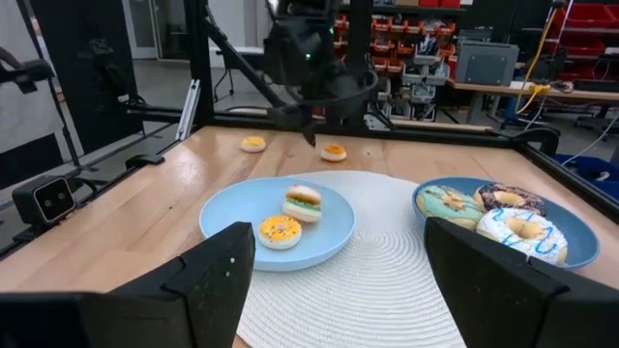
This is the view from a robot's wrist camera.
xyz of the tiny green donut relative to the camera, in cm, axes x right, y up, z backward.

(15.9, -3.2, -37.3)

